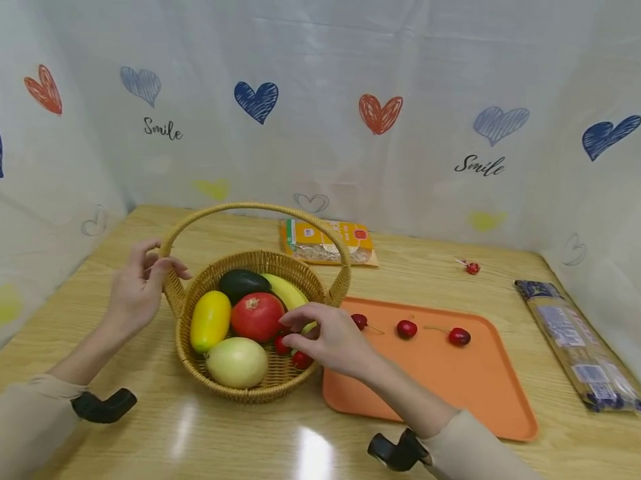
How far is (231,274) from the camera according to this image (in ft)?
1.687

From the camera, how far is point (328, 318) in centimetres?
37.2

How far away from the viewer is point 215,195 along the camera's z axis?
711mm

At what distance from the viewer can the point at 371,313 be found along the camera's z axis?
1.837 ft

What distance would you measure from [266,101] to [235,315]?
397 millimetres

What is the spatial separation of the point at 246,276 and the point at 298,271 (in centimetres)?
9.6

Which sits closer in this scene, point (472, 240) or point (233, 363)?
point (233, 363)

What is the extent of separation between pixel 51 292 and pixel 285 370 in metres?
0.441

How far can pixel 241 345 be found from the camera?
0.407 m

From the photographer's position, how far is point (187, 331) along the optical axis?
1.442ft

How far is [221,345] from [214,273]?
0.534 feet

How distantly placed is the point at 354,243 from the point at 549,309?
1.270 feet

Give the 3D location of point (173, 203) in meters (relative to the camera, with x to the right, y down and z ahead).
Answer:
(-0.364, -0.099, 0.738)

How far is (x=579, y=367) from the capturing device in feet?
1.754

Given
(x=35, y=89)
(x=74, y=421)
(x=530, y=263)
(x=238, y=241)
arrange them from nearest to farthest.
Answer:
(x=74, y=421)
(x=35, y=89)
(x=238, y=241)
(x=530, y=263)

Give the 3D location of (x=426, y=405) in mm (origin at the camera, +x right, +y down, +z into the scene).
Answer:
(104, 181, 316)

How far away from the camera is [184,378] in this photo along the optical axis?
1.444 feet

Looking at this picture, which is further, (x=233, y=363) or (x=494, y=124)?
(x=494, y=124)

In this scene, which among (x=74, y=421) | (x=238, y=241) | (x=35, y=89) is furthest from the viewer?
(x=238, y=241)

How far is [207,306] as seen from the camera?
0.466 m

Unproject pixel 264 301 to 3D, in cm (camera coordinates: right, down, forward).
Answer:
(-8.6, 10.5, 46.6)

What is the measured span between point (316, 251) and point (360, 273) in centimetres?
10.6
